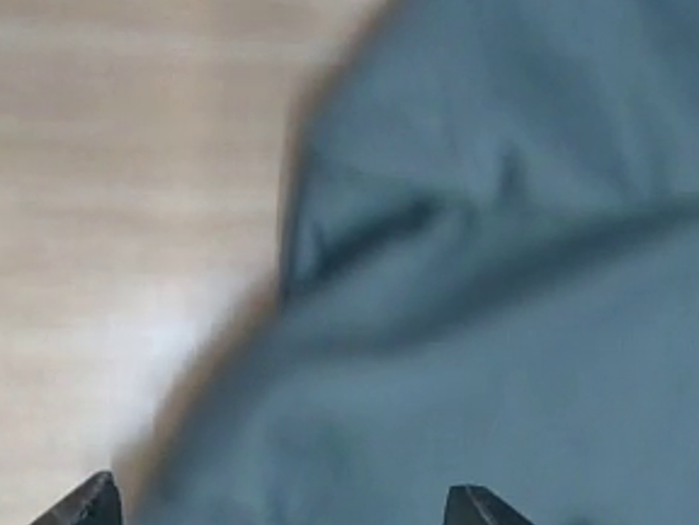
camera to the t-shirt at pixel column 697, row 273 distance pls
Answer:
259 millimeters, roughly.
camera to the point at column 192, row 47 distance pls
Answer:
214 millimeters, roughly.
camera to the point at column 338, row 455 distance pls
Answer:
248 millimeters, roughly.
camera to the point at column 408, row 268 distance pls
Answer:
239 millimeters, roughly.
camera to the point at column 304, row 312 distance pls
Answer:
235 millimeters, roughly.
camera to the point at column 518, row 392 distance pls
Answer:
256 millimeters, roughly.
